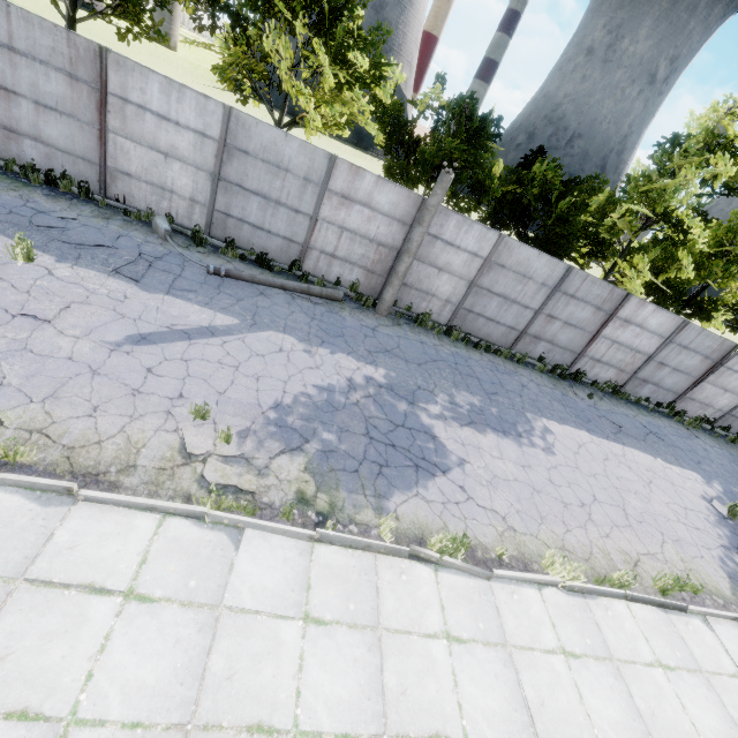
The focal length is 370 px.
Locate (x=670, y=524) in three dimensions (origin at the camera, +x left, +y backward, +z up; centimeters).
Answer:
(-776, -949, -399)

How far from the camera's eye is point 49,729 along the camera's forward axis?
3.10 metres

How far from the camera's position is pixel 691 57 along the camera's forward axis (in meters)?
65.0

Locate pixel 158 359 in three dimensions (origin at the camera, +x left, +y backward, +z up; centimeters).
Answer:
(393, -689, 18)

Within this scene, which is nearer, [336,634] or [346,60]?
[336,634]

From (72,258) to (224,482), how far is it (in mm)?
6709

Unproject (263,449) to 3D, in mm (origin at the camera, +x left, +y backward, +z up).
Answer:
(1778, -6219, -1351)

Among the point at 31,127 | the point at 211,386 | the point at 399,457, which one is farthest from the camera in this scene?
the point at 31,127

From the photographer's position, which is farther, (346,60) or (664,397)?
(664,397)

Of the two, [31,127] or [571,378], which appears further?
[571,378]

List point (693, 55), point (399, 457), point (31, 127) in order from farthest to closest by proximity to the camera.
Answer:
point (693, 55) > point (31, 127) > point (399, 457)

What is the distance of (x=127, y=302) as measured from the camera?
7801 mm

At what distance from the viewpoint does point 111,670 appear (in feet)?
11.5

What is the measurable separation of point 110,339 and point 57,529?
371cm

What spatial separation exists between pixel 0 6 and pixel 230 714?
1492 cm

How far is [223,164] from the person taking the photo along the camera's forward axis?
10750 millimetres

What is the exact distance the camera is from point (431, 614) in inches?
204

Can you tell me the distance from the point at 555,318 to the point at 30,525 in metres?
15.3

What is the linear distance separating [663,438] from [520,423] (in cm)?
781

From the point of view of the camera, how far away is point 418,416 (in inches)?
345

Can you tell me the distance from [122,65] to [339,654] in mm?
13530

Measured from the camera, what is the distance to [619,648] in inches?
235

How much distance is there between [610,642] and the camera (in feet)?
19.6
